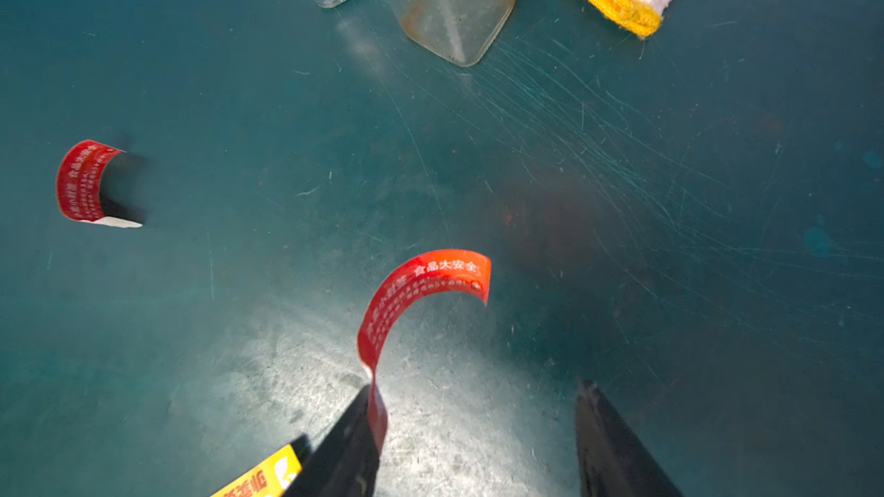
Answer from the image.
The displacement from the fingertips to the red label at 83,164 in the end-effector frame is 23.4 cm left, 1.1 cm up and 13.7 cm forward.
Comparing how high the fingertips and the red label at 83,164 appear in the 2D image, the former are lower.
